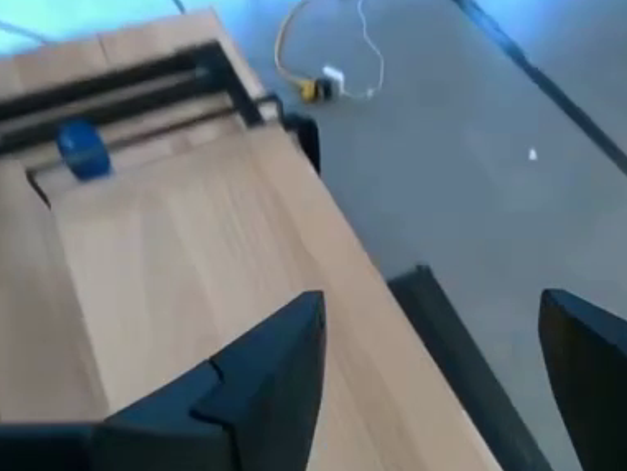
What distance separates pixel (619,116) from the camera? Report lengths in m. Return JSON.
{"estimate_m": 1.85}
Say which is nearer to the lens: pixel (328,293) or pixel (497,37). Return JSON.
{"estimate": "pixel (328,293)"}
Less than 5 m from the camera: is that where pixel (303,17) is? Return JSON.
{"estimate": true}
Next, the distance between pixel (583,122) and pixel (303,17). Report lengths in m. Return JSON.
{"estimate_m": 1.19}
